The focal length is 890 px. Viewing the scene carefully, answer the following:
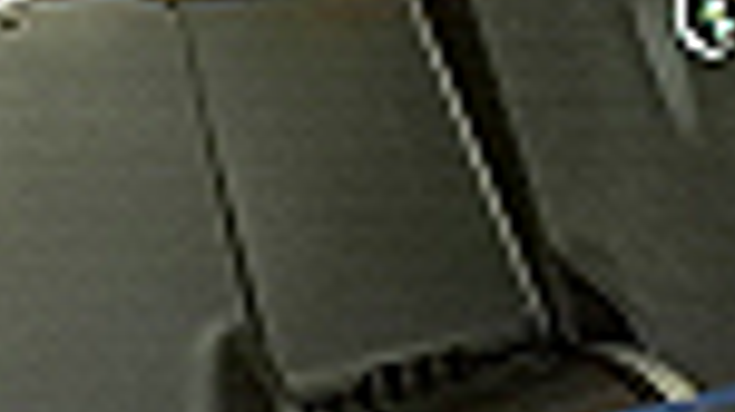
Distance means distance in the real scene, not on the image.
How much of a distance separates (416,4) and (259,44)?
121 mm

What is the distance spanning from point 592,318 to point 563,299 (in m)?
0.02

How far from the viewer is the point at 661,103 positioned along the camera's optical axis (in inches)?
23.84

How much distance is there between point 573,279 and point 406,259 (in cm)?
9.9

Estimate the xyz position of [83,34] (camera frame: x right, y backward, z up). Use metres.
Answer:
(-0.151, -0.454, 0.091)

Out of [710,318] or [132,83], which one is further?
[710,318]

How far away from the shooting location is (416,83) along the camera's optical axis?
0.57 metres

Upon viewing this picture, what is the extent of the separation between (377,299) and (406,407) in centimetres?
10.1

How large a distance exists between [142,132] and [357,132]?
0.473 feet

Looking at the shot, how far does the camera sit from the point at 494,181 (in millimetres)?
565

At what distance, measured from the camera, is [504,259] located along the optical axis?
560 millimetres

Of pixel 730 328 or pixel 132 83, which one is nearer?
pixel 132 83

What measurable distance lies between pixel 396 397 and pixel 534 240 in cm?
12.8

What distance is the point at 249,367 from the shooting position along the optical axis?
44.2 centimetres

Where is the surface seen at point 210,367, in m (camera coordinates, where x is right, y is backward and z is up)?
(-0.078, -0.440, -0.079)

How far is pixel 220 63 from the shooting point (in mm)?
526

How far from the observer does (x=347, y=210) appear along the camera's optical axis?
52.7cm

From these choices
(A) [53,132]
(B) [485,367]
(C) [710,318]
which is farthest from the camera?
(C) [710,318]

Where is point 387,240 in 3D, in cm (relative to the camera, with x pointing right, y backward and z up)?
(1.1, -53.1, -1.9)

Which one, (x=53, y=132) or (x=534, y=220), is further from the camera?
(x=534, y=220)

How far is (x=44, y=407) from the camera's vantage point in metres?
0.41

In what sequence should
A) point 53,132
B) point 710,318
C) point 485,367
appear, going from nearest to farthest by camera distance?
point 53,132
point 485,367
point 710,318

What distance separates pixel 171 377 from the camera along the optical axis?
1.419ft
